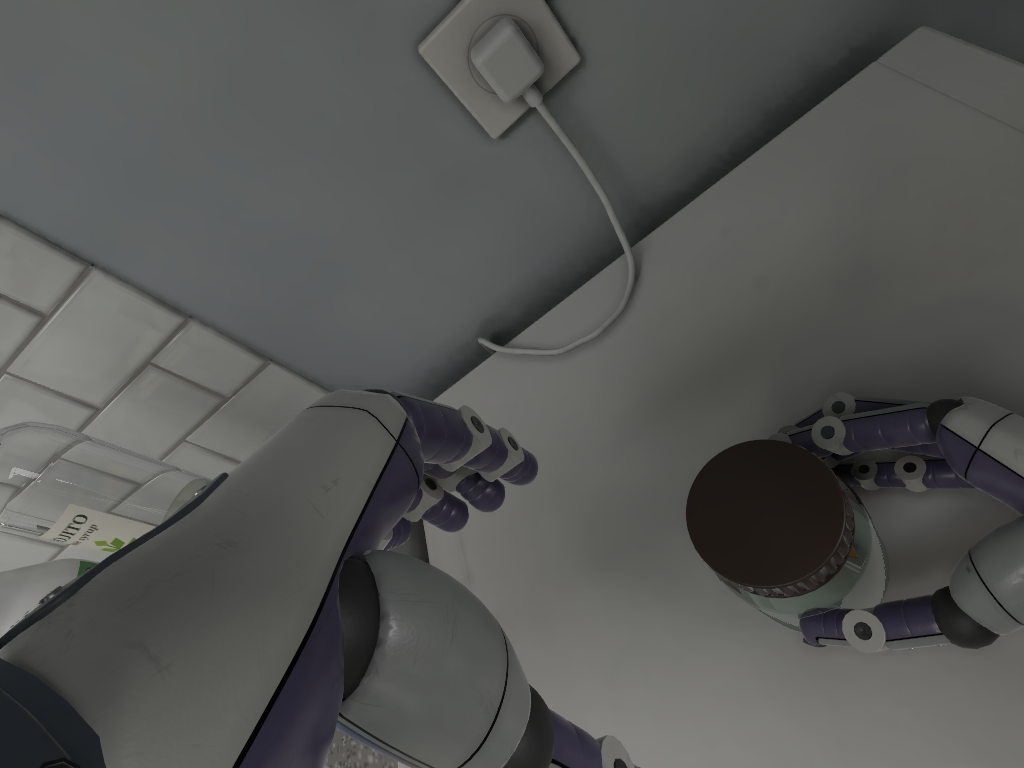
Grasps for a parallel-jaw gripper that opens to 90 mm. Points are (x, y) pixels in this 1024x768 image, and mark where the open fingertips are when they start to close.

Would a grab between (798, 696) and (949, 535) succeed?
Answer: No

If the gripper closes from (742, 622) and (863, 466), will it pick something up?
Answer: Yes

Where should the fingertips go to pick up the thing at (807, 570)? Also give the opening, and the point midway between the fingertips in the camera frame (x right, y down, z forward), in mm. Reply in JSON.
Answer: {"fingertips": [[711, 592], [853, 462]], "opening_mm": 89, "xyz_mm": [126, 68, 269]}

